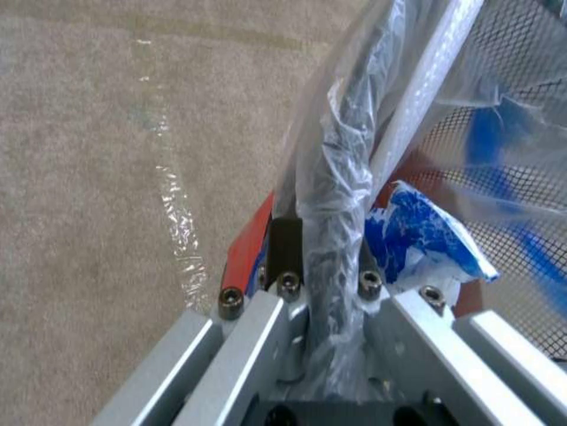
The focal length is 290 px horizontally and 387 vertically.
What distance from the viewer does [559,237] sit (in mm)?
204

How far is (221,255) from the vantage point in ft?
1.68

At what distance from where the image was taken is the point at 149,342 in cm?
42.1

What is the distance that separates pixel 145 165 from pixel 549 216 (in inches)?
21.15

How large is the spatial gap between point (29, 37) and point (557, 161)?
2.416 feet

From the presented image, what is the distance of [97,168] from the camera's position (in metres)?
0.48

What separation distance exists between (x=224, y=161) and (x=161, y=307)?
9.49 inches

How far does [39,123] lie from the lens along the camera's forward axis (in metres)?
0.46

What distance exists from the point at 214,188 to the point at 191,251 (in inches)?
4.14

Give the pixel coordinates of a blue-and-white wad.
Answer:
(419, 236)

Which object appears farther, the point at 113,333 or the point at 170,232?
the point at 170,232

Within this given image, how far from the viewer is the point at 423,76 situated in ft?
0.44

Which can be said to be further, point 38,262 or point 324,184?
point 38,262

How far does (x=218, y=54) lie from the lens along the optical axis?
685 millimetres

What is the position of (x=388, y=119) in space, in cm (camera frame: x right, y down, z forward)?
(5.1, -3.3, 13.9)

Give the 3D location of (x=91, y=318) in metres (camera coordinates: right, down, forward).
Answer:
(-0.267, 0.112, 0.401)

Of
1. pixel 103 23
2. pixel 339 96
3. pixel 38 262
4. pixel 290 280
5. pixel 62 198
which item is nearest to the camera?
pixel 290 280

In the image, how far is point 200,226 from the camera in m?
0.51
